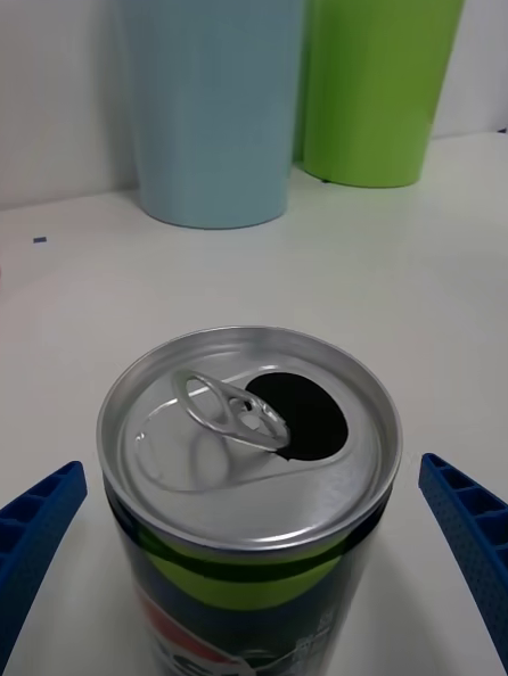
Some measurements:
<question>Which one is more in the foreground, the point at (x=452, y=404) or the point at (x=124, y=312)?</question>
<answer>point at (x=452, y=404)</answer>
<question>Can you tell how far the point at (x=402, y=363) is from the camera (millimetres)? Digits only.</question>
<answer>256</answer>
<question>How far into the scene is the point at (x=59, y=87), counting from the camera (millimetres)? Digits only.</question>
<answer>421</answer>
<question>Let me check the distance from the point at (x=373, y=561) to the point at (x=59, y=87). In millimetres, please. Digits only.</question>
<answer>469</answer>
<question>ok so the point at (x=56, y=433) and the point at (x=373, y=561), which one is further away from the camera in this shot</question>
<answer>point at (x=56, y=433)</answer>
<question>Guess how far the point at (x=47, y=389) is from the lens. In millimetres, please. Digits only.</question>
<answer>234</answer>
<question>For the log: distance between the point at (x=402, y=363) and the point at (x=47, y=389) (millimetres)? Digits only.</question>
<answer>195</answer>
